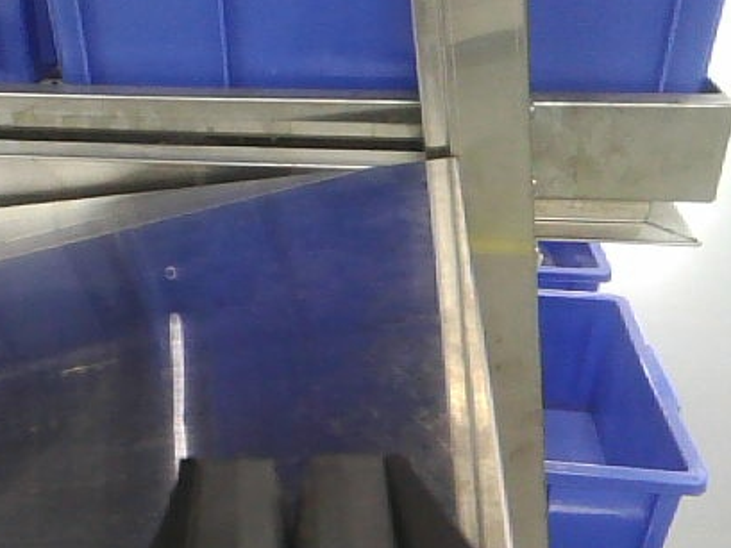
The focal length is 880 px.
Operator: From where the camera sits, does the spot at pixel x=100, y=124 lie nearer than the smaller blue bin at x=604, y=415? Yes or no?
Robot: yes
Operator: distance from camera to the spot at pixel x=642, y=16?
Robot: 54.8 cm
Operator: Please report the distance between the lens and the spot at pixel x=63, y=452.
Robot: 32.1 cm
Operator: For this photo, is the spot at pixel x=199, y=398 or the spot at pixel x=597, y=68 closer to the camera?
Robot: the spot at pixel x=199, y=398
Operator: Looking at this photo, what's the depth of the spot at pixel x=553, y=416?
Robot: 130.3 cm
